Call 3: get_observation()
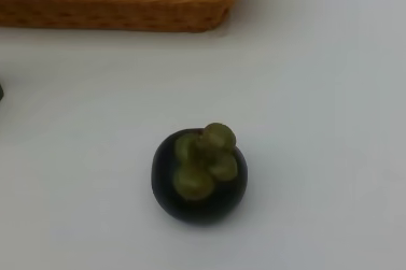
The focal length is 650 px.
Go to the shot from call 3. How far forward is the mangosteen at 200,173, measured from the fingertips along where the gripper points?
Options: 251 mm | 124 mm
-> 251 mm
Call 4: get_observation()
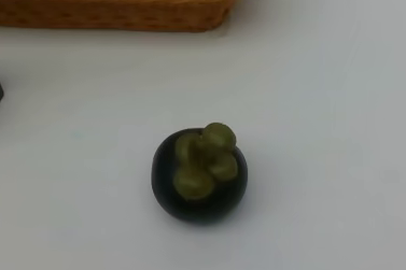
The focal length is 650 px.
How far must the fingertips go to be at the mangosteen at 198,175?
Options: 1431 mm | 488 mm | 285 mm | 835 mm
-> 285 mm
